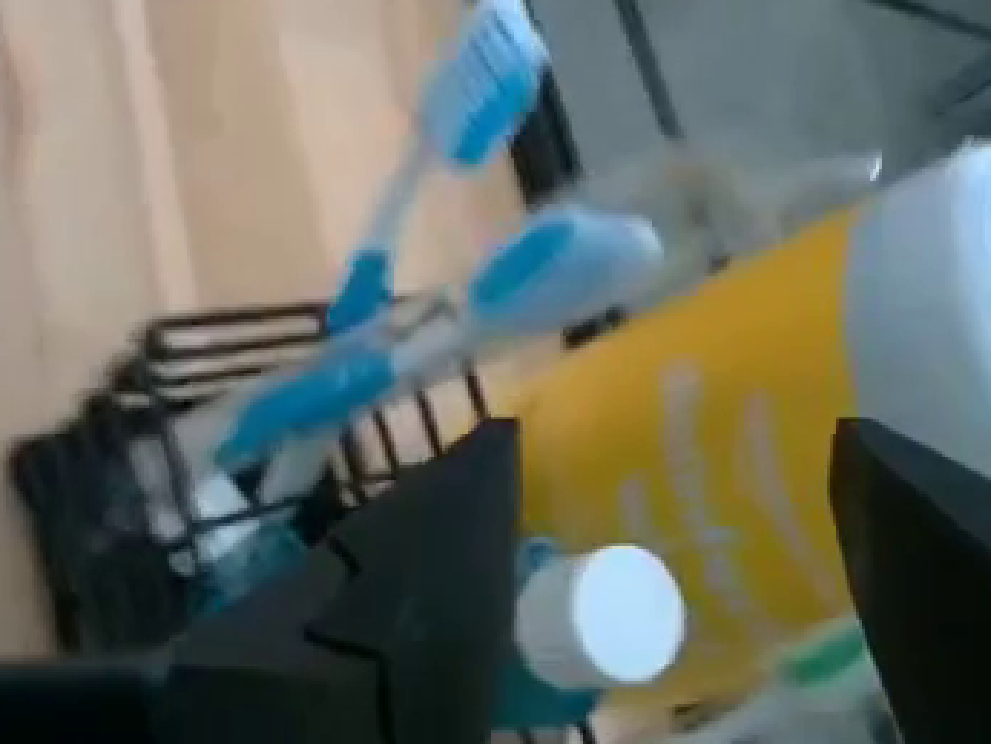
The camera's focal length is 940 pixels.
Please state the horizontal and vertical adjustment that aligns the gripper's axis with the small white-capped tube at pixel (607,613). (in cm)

Left by 1.0 centimeters, down by 4.6 centimeters.

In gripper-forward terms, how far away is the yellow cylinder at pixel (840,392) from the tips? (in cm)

Approximately 6.2 centimeters.

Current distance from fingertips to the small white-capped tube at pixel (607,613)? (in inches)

Approximately 2.1 inches.

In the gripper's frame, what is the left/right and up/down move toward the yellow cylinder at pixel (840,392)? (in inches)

Right by 1.3 inches, down by 0.9 inches.

